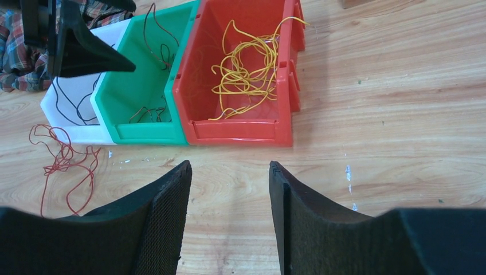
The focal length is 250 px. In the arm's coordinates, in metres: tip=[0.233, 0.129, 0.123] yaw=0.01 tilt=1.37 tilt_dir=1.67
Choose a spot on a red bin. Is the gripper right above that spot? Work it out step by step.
Red bin: at (260, 127)
Spot straight below the gripper: (279, 206)
Gap right in the image ~ -0.004 m
Gap up in the image ~ 0.069 m
Image right, in the arm's axes = (cos(yaw), sin(yaw)) = (cos(0.01), sin(0.01)) = (1.000, 0.010)
Image up, in the arm's axes = (-sin(yaw), cos(yaw)) = (-0.010, 1.000)
Move = gap right * image right + gap up * image up = -0.004 * (1.000, 0.010) + 0.069 * (-0.010, 1.000) = (-0.005, 0.069) m
Target = tip + move = (0.233, 0.129) + (-0.005, 0.069) = (0.228, 0.198) m
Distance to move = sqrt((-0.005)**2 + 0.069**2) = 0.069 m
Lined up (within 0.02 m)? 0.069 >= 0.02, so no
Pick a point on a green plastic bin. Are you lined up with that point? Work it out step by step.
Green plastic bin: at (130, 91)
Spot straight below the gripper: (279, 206)
Gap right in the image ~ -0.192 m
Gap up in the image ~ 0.166 m
Image right, in the arm's axes = (cos(yaw), sin(yaw)) = (cos(0.01), sin(0.01)) = (1.000, 0.010)
Image up, in the arm's axes = (-sin(yaw), cos(yaw)) = (-0.010, 1.000)
Move = gap right * image right + gap up * image up = -0.192 * (1.000, 0.010) + 0.166 * (-0.010, 1.000) = (-0.194, 0.164) m
Target = tip + move = (0.233, 0.129) + (-0.194, 0.164) = (0.039, 0.293) m
Distance to move = sqrt((-0.194)**2 + 0.164**2) = 0.254 m
Lined up (within 0.02 m)? 0.254 >= 0.02, so no
